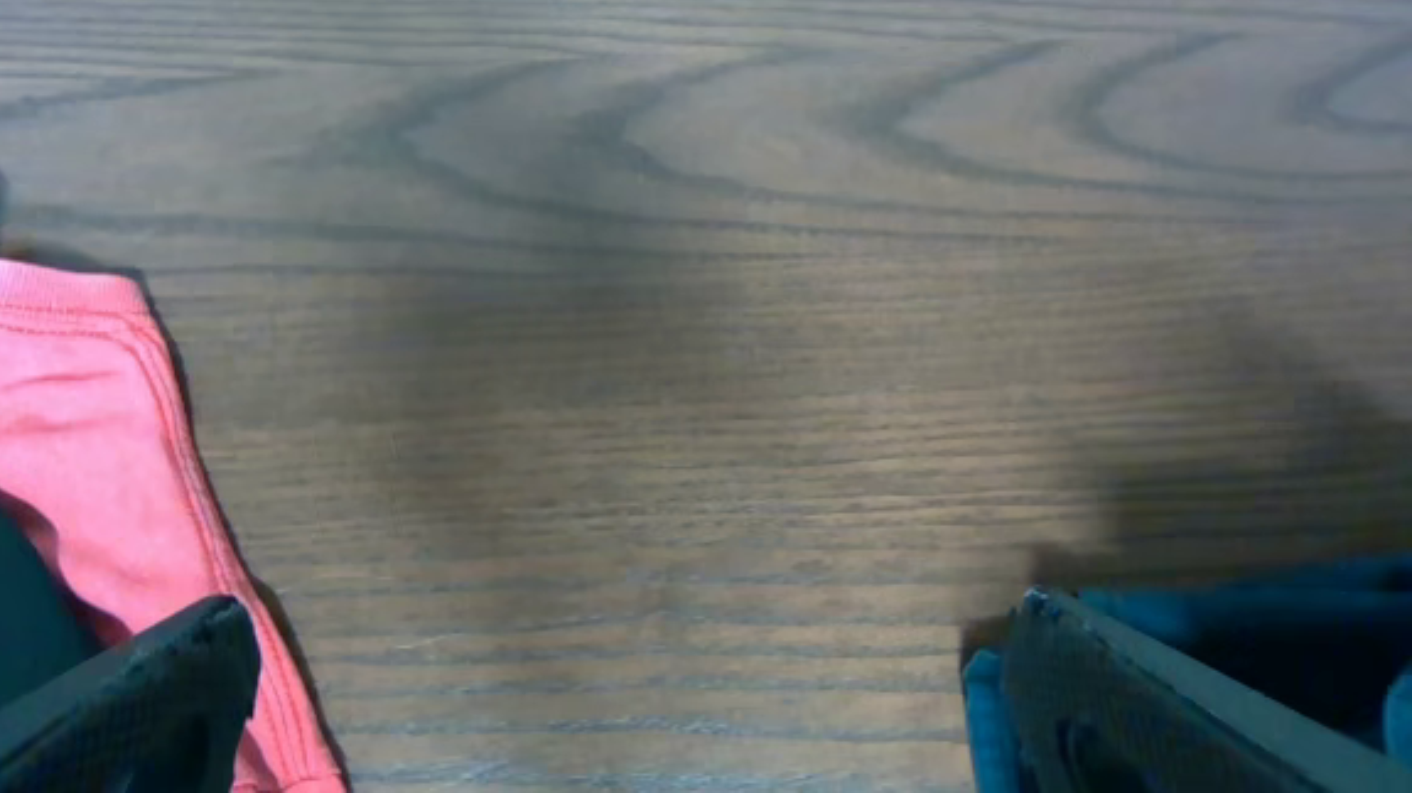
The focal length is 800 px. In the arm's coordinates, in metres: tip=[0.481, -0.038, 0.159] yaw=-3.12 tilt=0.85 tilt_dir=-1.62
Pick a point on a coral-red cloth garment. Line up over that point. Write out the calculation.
Coral-red cloth garment: at (62, 428)
Spot straight below the gripper: (580, 661)
Offset right in the picture ≈ -0.166 m
Offset up in the picture ≈ 0.065 m
Picture right, in the arm's axes = (cos(yaw), sin(yaw)) = (cos(-3.12), sin(-3.12)) = (-1.000, -0.022)
Picture up, in the arm's axes = (-sin(yaw), cos(yaw)) = (0.022, -1.000)
Move = offset right × picture right + offset up × picture up = -0.166 × (-1.000, -0.022) + 0.065 × (0.022, -1.000) = (0.167, -0.061) m
New position = tip + move = (0.481, -0.038) + (0.167, -0.061) = (0.648, -0.099) m
Distance to move = √(0.167² + (-0.061)²) = 0.178 m
Lined up before moving (within 0.02 m)? 0.178 ≥ 0.02, so no
